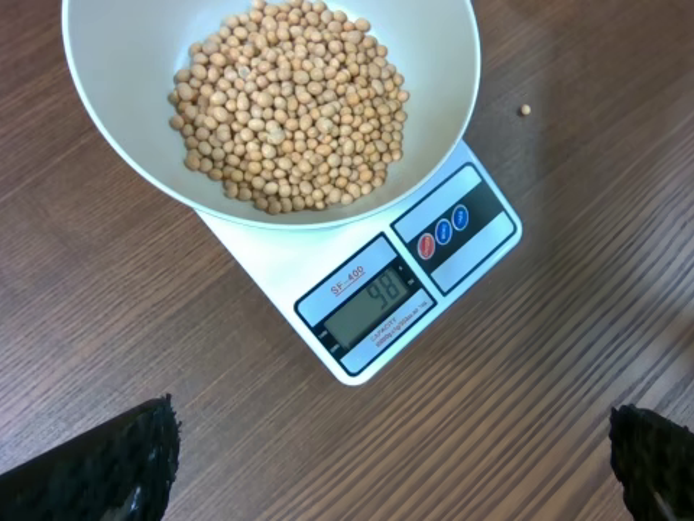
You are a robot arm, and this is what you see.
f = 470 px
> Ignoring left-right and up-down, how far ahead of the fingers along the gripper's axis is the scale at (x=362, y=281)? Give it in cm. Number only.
16.7
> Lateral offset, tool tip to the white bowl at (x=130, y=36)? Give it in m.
left by 0.122
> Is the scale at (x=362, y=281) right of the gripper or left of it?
left
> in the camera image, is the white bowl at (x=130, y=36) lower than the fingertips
no
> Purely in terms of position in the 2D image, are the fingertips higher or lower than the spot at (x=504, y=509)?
higher
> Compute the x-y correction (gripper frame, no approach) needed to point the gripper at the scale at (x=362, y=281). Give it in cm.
left by 2.5; down by 5.7
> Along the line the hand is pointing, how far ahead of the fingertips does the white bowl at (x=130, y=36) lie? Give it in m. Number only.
0.158
